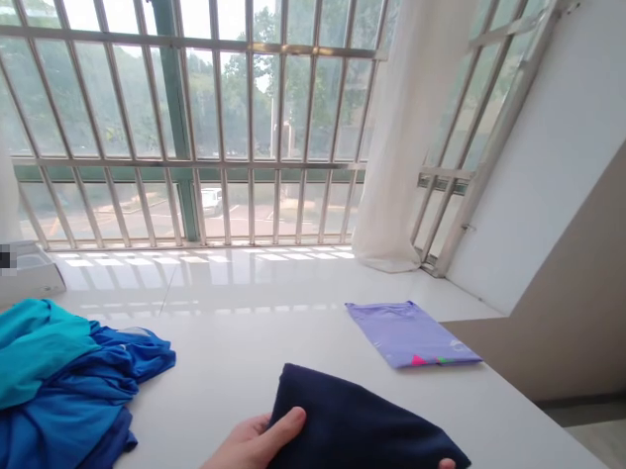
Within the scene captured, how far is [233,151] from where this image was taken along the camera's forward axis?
1136 millimetres

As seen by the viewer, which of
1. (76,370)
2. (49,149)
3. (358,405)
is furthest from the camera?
(49,149)

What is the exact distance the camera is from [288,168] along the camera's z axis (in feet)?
4.028

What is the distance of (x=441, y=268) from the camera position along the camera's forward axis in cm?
109.9

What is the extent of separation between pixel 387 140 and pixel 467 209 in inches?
15.61

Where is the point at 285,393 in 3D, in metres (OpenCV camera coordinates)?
(-0.024, 0.195, 0.255)

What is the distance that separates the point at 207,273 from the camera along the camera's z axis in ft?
4.433

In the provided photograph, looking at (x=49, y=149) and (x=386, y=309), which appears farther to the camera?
(x=49, y=149)

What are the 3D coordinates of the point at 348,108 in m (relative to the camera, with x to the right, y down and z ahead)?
(0.111, -0.548, 1.177)

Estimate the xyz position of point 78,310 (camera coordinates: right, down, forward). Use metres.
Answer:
(-1.213, 0.512, 1.396)

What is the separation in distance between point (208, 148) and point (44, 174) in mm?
566

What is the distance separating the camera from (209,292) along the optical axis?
142.6cm

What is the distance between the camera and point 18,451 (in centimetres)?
24.1

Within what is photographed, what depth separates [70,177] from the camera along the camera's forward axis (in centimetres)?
103.6

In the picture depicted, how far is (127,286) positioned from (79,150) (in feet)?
2.457

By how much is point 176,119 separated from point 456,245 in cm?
106.6

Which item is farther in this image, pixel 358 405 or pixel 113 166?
pixel 113 166

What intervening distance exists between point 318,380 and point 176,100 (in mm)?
1158

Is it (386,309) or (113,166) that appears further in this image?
(113,166)

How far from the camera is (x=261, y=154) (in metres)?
1.166

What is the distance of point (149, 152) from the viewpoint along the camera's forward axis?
1.075 m

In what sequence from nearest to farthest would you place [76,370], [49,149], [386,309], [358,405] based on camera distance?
[358,405] < [76,370] < [386,309] < [49,149]

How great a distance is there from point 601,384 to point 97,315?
223.2 centimetres
